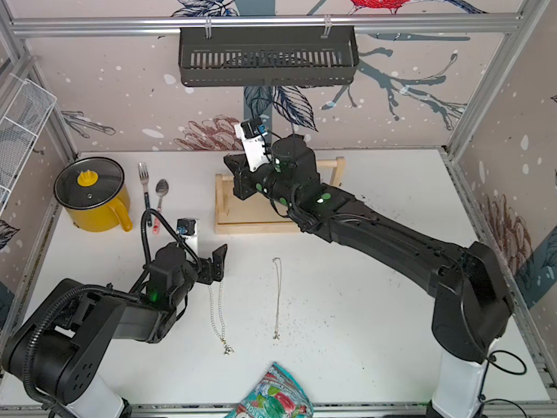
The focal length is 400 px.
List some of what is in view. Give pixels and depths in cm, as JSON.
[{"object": "green Foxs candy bag", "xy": [279, 395], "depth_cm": 76.2}, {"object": "yellow pot with glass lid", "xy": [95, 193], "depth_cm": 97.6}]
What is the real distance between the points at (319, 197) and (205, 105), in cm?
60.5
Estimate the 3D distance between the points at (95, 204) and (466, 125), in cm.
105.5
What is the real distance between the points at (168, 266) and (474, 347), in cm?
47.3
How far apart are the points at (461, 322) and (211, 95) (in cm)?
84.8
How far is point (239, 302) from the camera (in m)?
0.92
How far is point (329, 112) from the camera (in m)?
1.18
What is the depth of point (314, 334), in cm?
87.9
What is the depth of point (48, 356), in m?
0.46
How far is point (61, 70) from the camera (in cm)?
105.7
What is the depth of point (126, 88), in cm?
109.9
